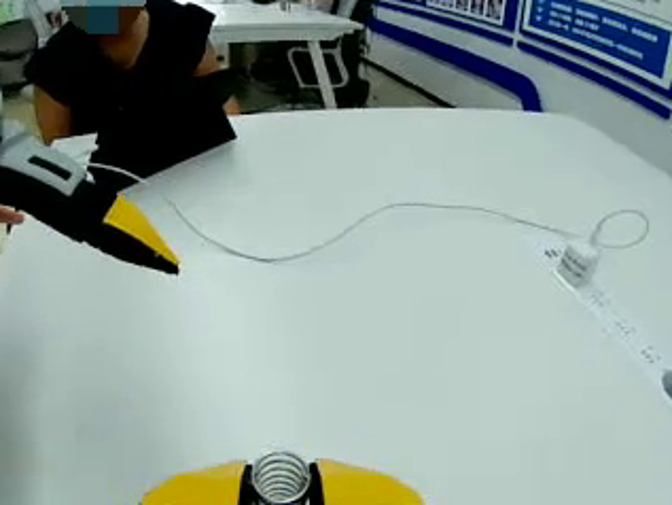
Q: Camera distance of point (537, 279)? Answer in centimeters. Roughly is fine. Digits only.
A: 43
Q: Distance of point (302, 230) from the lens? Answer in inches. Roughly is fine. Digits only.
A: 18
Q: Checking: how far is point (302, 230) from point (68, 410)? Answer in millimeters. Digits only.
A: 287
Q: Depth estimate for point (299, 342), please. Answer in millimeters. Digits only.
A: 337
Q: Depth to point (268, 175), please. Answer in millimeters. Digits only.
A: 563
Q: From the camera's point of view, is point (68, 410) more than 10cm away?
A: Yes
